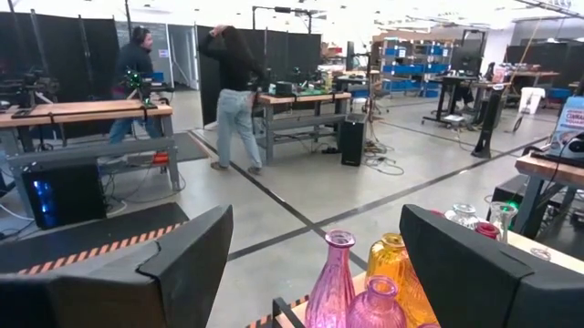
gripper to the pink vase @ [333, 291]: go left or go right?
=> right
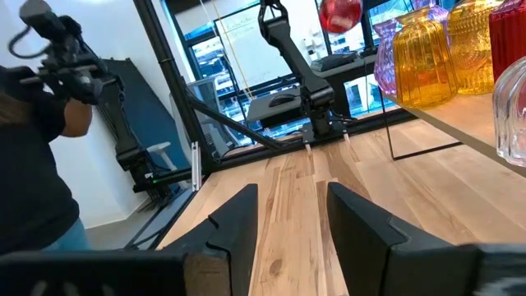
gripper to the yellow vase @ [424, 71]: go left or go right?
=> right
